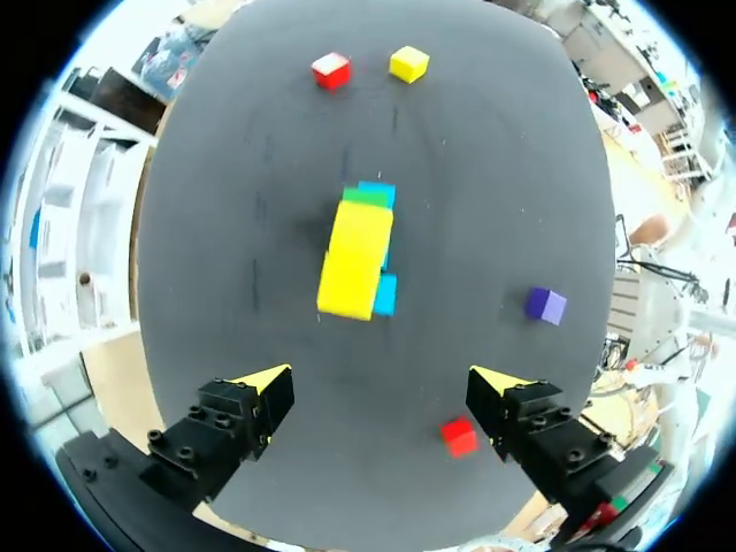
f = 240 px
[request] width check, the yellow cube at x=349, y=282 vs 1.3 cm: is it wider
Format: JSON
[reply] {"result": true}
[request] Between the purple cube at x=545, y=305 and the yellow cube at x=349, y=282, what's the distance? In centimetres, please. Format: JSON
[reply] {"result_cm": 19.0}
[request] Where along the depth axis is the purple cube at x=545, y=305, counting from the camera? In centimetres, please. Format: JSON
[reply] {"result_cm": 19.4}
